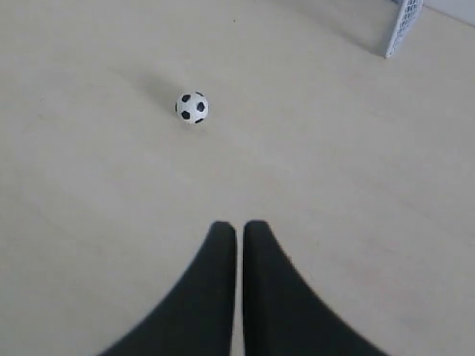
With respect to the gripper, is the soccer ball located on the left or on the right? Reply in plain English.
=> Left, as far as I can tell.
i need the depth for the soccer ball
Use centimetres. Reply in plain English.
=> 50.0 cm, roughly.
